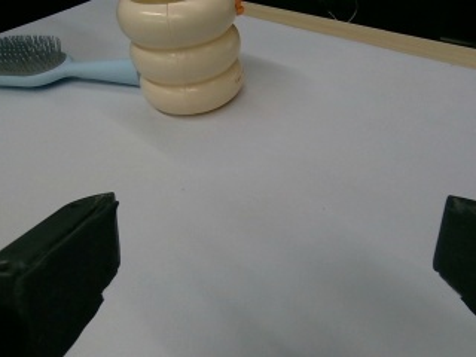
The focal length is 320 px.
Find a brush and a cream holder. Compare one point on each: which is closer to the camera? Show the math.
Brush: at (21, 60), depth ≈ 38.3 cm
Cream holder: at (182, 33), depth ≈ 25.0 cm
Depths: 25.0 < 38.3
Closer to the camera: cream holder
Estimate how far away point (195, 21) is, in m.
0.248
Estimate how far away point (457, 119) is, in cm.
27.2
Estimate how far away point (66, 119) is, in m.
0.330
